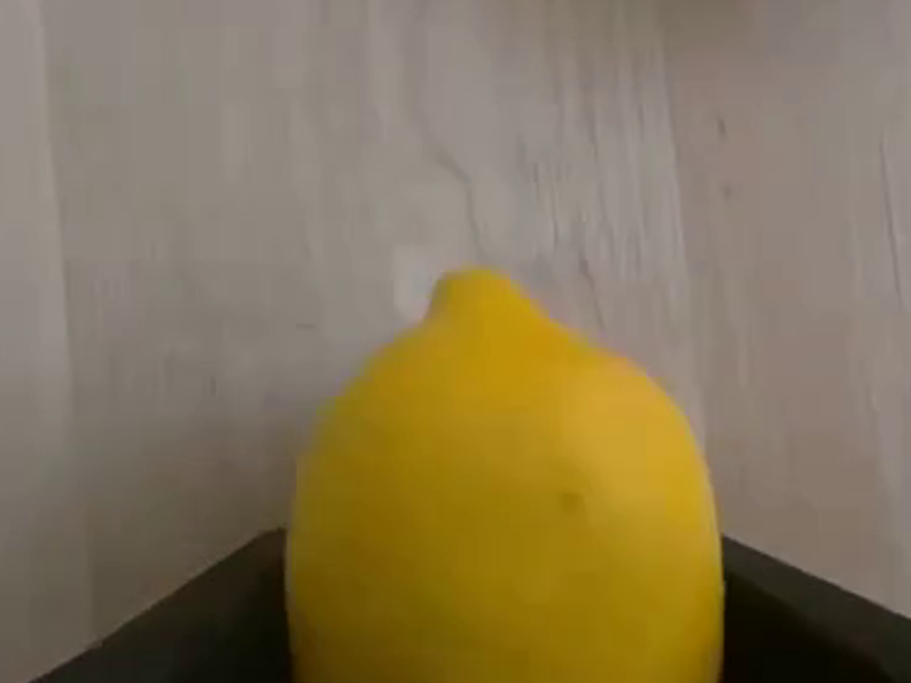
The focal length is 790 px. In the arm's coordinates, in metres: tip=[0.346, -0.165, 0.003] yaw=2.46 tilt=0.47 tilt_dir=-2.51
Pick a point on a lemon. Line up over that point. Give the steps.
Lemon: at (504, 572)
Spot straight below the gripper: (497, 562)
Gap right in the image ≈ -0.008 m
Gap up in the image ≈ 0.002 m
Image right, in the arm's axes = (cos(yaw), sin(yaw)) = (cos(2.46), sin(2.46)) = (-0.777, 0.630)
Image up, in the arm's axes = (-sin(yaw), cos(yaw)) = (-0.630, -0.777)
Move = gap right × image right + gap up × image up = -0.008 × (-0.777, 0.630) + 0.002 × (-0.630, -0.777) = (0.005, -0.007) m
Goal = tip + move = (0.346, -0.165) + (0.005, -0.007) = (0.351, -0.172) m
Length of the move = √(0.005² + (-0.007)²) = 0.009 m
Lined up before moving (within 0.02 m)? 0.009 < 0.02, so yes
